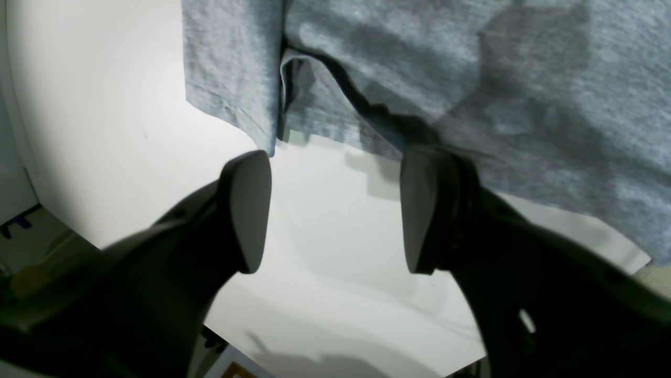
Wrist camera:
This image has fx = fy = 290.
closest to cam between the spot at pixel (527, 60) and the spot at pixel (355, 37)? The spot at pixel (527, 60).
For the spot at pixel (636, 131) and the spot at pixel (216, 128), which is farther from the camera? The spot at pixel (216, 128).
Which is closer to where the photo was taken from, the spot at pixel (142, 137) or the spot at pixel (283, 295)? The spot at pixel (142, 137).
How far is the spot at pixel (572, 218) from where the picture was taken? Roughly 0.162 m.
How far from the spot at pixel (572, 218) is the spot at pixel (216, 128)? Roughly 0.269 m.
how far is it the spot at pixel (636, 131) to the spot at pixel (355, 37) Roughly 0.139 m.
